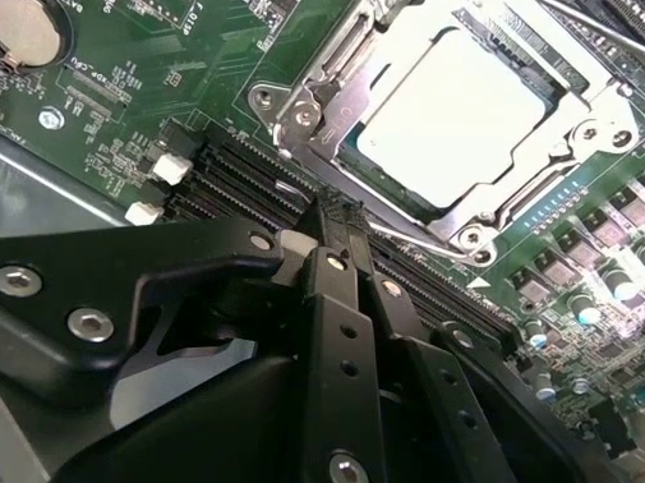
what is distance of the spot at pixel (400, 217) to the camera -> The camera is 174 millimeters from the spot at pixel (400, 217).
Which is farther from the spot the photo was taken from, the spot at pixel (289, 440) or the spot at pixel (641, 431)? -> I'd go with the spot at pixel (641, 431).
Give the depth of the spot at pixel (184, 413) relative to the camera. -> Maybe 68 millimeters.
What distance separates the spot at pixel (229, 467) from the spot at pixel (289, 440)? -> That's roughly 9 millimeters.
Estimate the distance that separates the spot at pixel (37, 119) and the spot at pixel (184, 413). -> About 134 millimeters.
